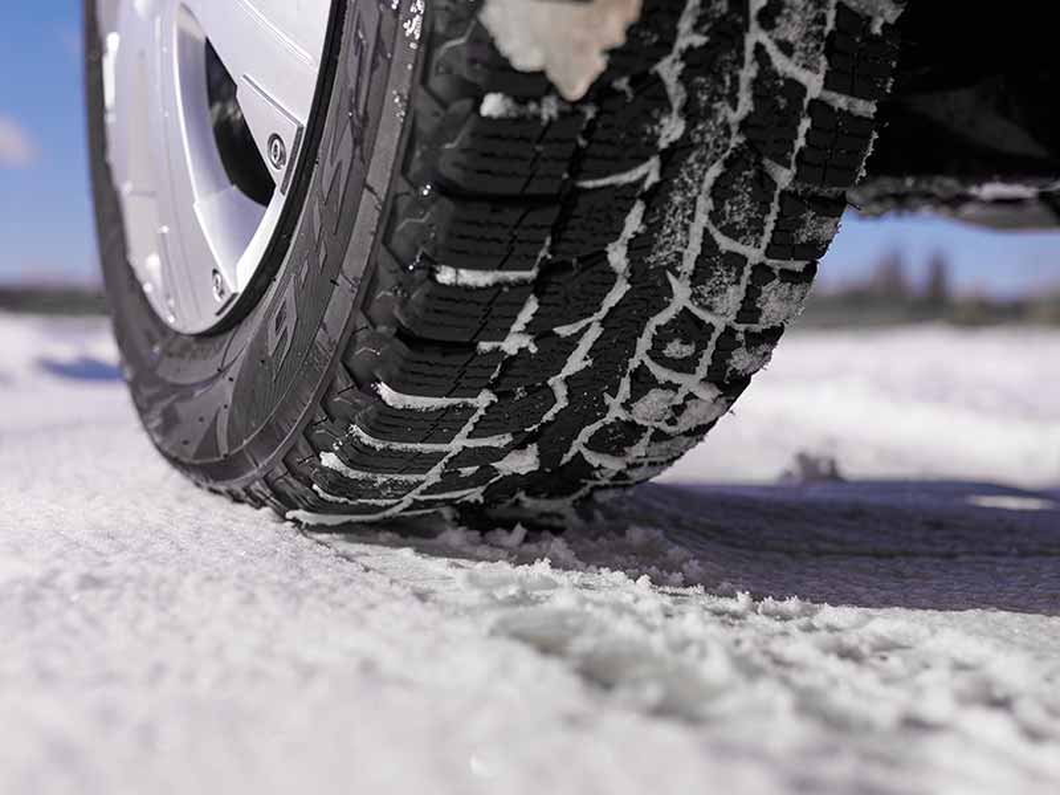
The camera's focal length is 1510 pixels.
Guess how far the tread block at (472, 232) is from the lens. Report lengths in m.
0.519 m
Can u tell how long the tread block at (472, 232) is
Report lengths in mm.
55 mm
